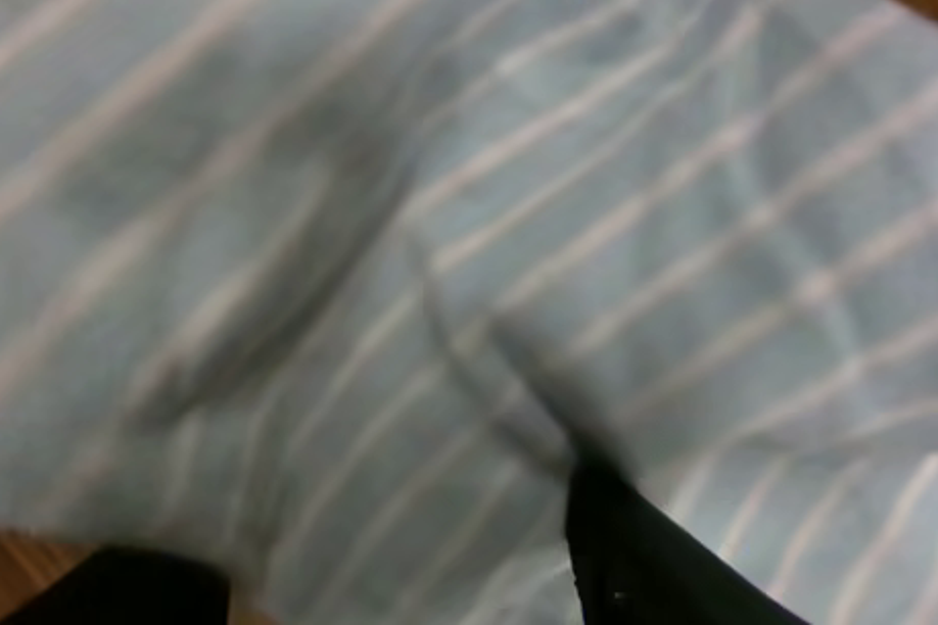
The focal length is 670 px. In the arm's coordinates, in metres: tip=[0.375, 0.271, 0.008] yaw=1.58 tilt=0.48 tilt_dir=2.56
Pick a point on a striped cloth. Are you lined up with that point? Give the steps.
Striped cloth: at (297, 133)
Spot straight below the gripper: (415, 498)
Error right in the picture ~ -0.020 m
Error up in the picture ~ 0.048 m
Picture right, in the arm's axes = (cos(yaw), sin(yaw)) = (cos(1.58), sin(1.58)) = (-0.009, 1.000)
Picture up, in the arm's axes = (-sin(yaw), cos(yaw)) = (-1.000, -0.009)
Move = error right * picture right + error up * picture up = -0.020 * (-0.009, 1.000) + 0.048 * (-1.000, -0.009) = (-0.048, -0.020) m
Goal = tip + move = (0.375, 0.271) + (-0.048, -0.020) = (0.327, 0.251) m
Length of the move = sqrt((-0.048)**2 + (-0.020)**2) = 0.052 m
Lined up (within 0.02 m)? 0.052 >= 0.02, so no
